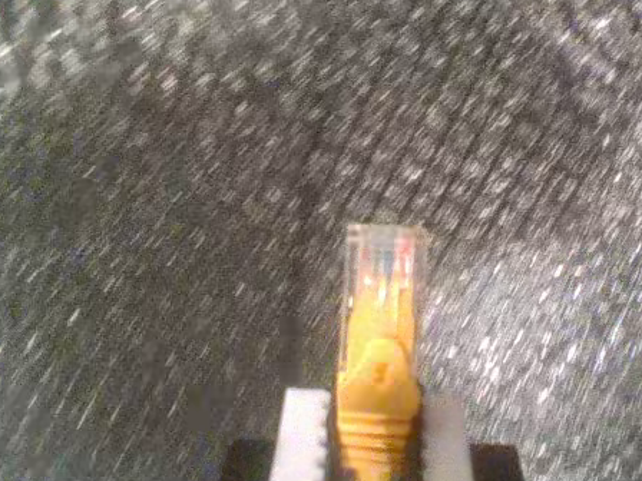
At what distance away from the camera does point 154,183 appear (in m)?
0.29

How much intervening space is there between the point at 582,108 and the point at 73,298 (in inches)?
7.03

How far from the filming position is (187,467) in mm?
313

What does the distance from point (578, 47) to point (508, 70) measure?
2.2cm

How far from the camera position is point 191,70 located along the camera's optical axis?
277mm

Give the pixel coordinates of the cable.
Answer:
(371, 455)

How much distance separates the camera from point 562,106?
265mm

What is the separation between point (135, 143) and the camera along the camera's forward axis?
28.6 cm

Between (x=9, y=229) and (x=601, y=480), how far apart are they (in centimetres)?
21.6

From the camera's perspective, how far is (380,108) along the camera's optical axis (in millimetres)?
272

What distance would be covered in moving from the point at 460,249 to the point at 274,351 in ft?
0.24

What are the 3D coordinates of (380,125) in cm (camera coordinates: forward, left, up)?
(27.4, -1.9, 3.6)

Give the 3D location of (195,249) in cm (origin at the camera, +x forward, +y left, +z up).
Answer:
(29.2, 4.1, -0.3)

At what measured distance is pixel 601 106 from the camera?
264mm

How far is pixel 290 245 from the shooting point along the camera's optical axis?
0.943ft
